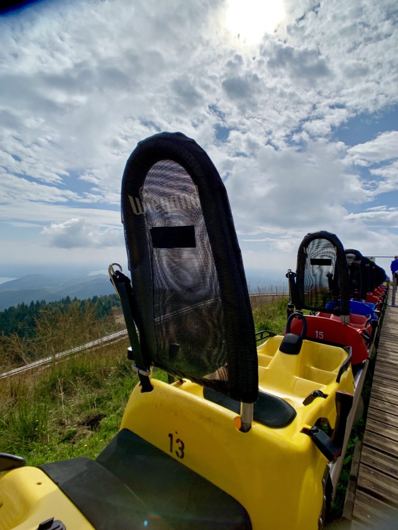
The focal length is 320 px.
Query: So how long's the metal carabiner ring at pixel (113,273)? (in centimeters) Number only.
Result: 10.2
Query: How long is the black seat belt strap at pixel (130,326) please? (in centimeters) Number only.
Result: 37.3
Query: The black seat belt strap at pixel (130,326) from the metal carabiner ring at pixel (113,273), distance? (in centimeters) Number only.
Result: 15.5
